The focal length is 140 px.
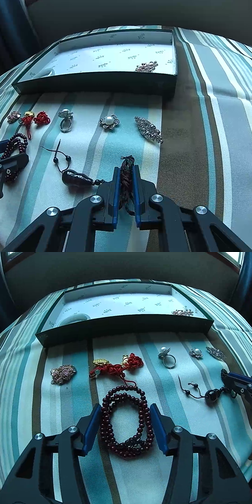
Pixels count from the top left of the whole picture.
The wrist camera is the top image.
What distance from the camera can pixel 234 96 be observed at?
16.9cm

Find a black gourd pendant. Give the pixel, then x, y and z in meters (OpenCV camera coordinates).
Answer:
(75, 177), at (-0.045, 0.046, 0.117)

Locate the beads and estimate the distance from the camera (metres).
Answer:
(17, 142), 0.163 metres

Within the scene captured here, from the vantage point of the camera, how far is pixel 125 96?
0.191m

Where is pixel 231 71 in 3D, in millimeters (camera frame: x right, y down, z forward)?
(207, -114, 210)

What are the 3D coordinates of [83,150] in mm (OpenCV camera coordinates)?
(-47, 26, 149)

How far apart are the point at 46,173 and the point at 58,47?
1.259 feet

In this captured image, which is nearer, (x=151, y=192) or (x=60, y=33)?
(x=151, y=192)

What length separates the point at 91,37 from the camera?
32.5 centimetres

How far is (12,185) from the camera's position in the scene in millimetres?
131

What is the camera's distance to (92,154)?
0.474 ft

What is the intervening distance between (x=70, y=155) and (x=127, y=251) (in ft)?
0.373

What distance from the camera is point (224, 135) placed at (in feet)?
0.438

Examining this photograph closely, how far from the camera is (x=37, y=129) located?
0.180 meters

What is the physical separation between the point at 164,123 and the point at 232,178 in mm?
96

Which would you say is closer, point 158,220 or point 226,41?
point 158,220

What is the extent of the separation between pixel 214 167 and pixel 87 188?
125 mm

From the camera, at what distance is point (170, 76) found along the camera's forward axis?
0.154m

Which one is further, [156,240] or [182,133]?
[182,133]
